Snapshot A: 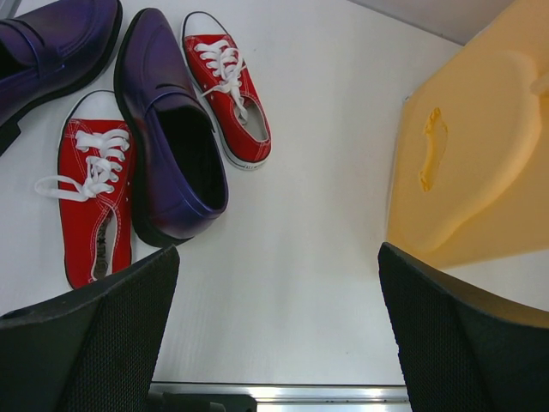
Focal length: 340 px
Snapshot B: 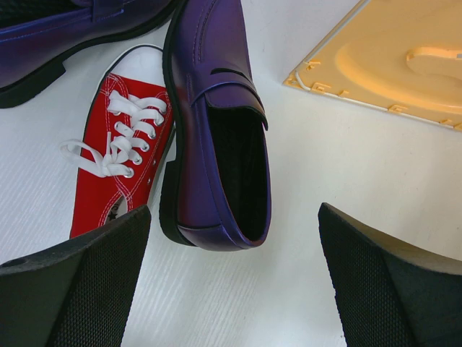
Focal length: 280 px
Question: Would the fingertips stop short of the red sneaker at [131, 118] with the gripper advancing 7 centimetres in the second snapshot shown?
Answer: yes

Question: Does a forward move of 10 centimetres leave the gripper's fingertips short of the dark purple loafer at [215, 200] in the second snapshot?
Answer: no

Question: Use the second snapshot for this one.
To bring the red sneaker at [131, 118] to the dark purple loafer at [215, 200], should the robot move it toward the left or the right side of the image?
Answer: right

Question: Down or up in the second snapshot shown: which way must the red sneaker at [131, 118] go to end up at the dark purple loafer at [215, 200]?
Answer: down

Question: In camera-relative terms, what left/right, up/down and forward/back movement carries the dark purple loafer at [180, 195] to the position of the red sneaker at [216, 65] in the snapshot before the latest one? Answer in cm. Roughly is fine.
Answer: 1 centimetre right, 18 centimetres up and 13 centimetres forward

